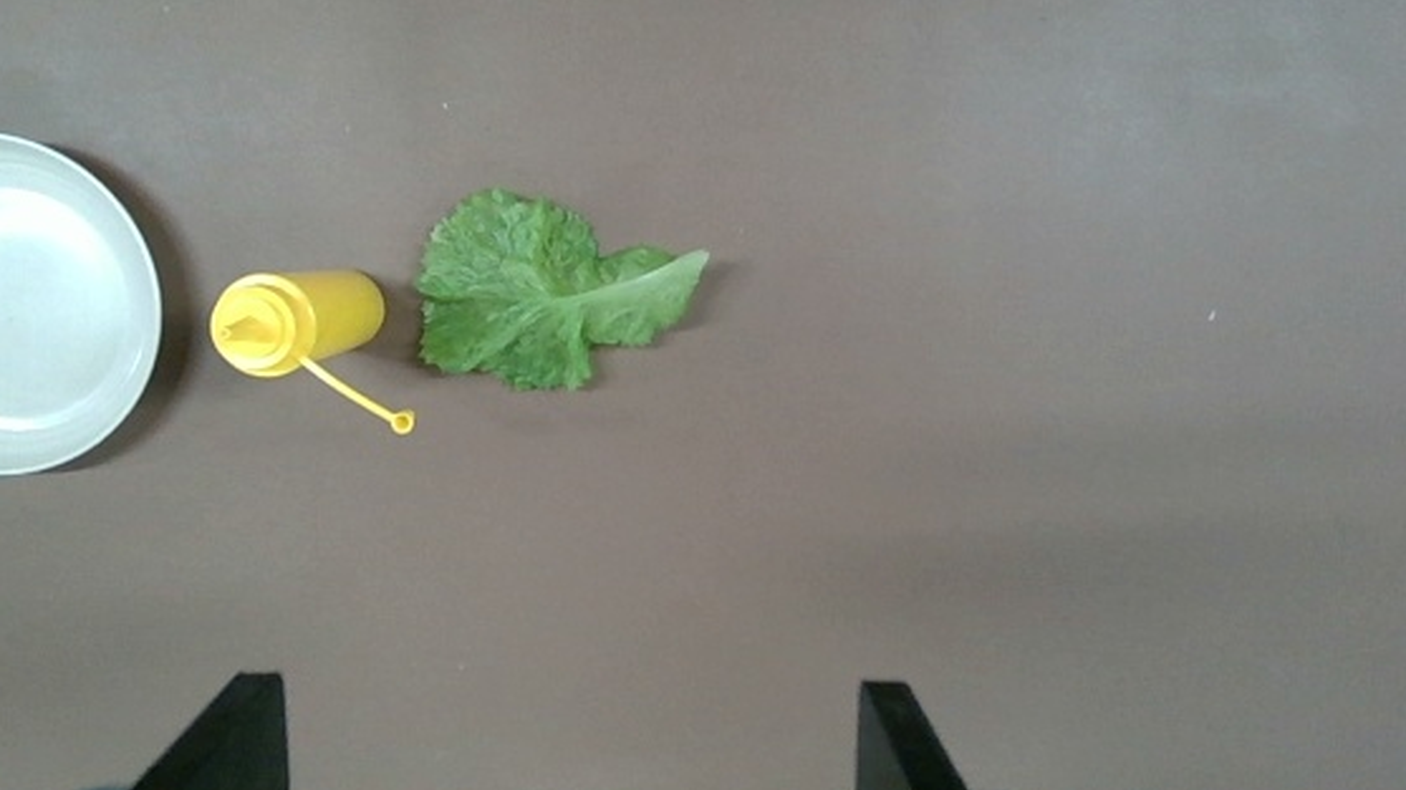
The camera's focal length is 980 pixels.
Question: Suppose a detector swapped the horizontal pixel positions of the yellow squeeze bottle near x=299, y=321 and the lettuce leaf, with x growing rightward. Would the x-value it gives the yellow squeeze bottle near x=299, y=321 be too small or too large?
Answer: too large

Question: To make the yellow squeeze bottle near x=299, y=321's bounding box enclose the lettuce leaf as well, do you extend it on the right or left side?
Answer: right

